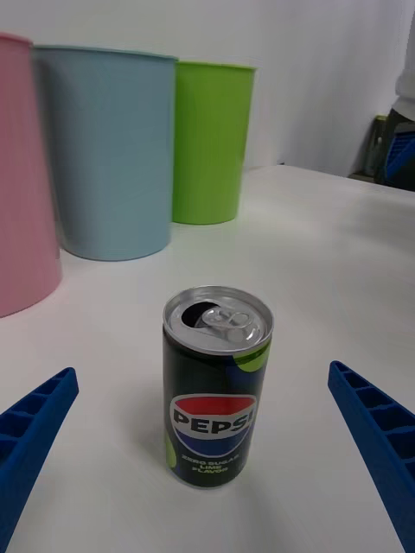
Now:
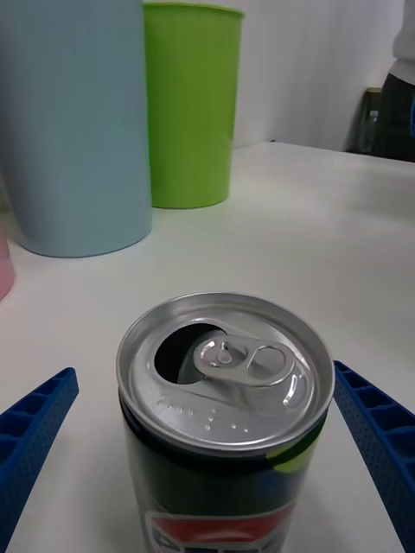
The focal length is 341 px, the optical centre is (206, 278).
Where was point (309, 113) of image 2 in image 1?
[318, 139]
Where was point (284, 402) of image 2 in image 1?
[247, 339]
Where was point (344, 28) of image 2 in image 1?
[354, 64]
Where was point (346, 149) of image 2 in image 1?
[352, 172]
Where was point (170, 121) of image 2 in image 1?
[191, 153]
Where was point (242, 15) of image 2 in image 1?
[254, 69]
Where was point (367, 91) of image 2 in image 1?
[376, 118]
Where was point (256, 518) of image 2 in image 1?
[229, 397]
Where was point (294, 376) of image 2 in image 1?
[254, 329]
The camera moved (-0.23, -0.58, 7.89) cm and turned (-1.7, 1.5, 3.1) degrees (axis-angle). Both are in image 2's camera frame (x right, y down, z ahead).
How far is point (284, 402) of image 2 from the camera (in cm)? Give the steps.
Same point in image 1: (247, 339)
Lens distortion: small
With the camera's turn undone = (247, 339) rotated by (1.7, -1.5, -3.1) degrees = (241, 326)
Disparity in y = 326 - 402 = -76 px
Pixels from centre = 326 - 278 = 48 px
Depth = (focal length * move down - pixels from centre * move ahead) / disparity = (341 * (-0.58) - 48 * 7.89) / (-76) = (-197.78 - 378.72) / (-76) = -576.5 / (-76) = 7.6 cm
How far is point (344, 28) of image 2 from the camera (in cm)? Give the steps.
Same point in image 1: (354, 64)
Lens distortion: small
With the camera's turn undone = (354, 64) rotated by (1.7, -1.5, -3.1) degrees = (334, 44)
Disparity in y = 44 - 28 = 16 px
Pixels from centre = 44 - 278 = -234 px
Depth = (focal length * move down - pixels from centre * move ahead) / disparity = (341 * (-0.58) - (-234) * 7.89) / 16 = (-197.78 - (-1846.26)) / 16 = 1648.48 / 16 = 103.0 cm
